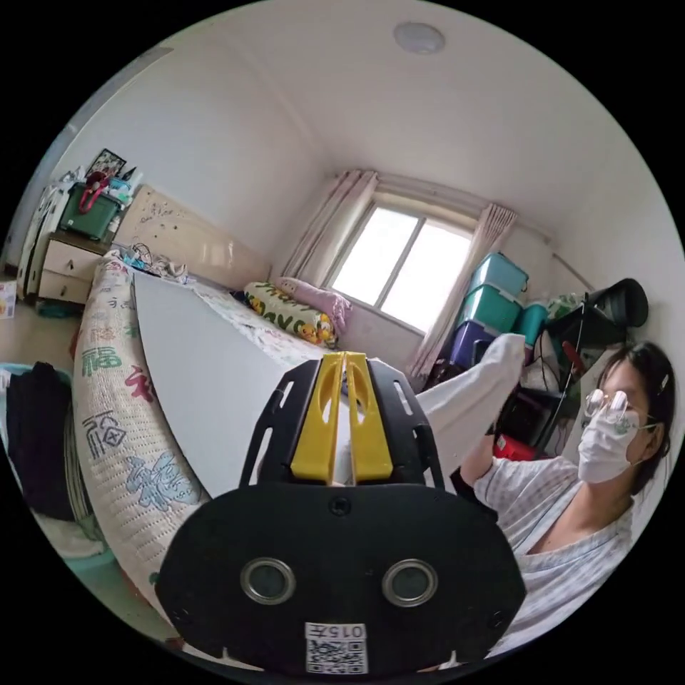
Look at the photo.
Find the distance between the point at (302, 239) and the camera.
280.1 cm

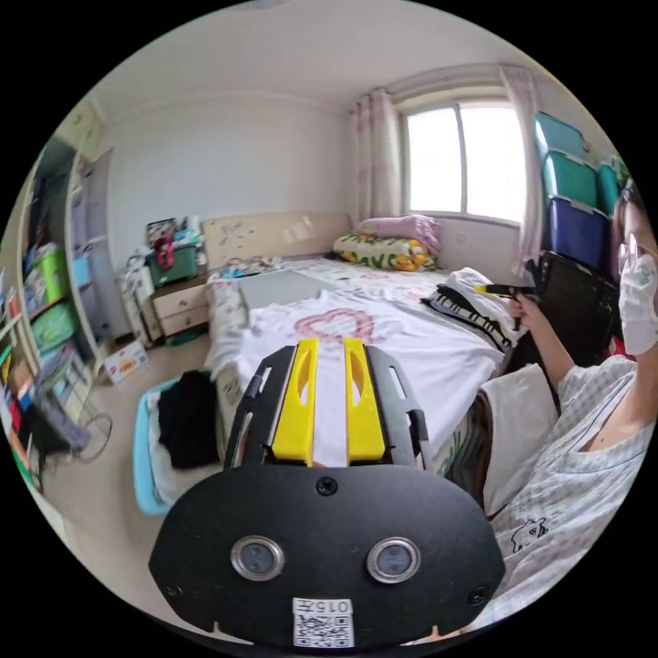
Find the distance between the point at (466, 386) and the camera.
40.7 cm

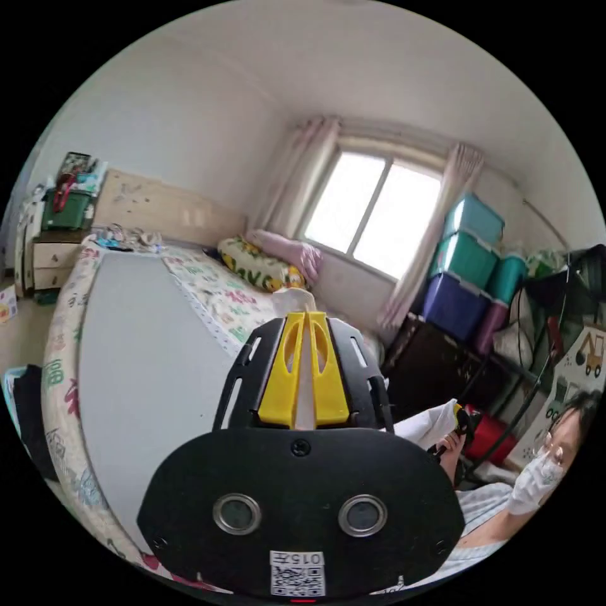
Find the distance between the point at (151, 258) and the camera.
114.7 cm

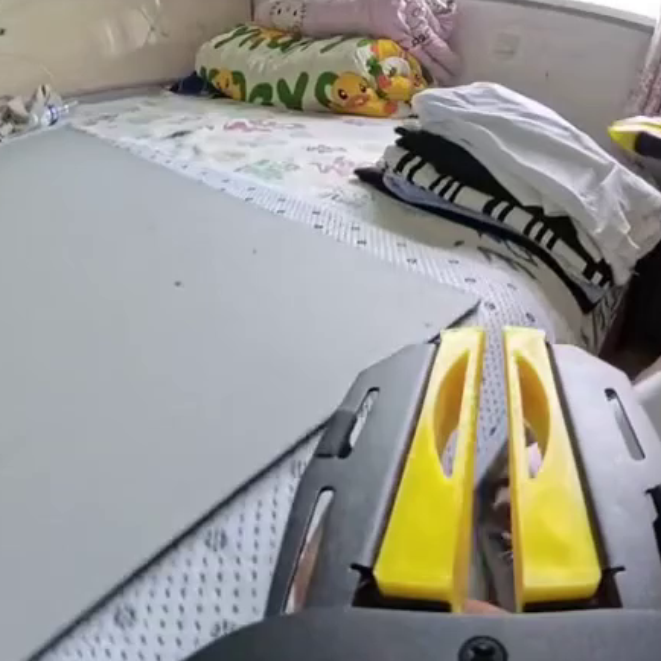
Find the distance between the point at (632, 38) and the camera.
128.8 cm

